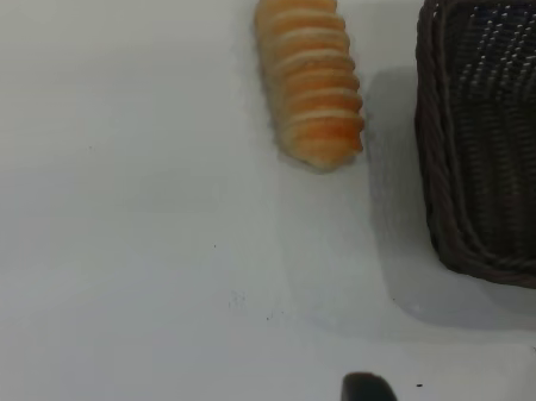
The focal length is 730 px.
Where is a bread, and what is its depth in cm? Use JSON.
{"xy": [304, 43], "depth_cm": 50.6}
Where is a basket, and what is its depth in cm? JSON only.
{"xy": [512, 120], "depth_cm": 53.6}
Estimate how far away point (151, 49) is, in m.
0.54
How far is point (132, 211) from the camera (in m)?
0.50
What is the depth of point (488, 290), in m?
0.50
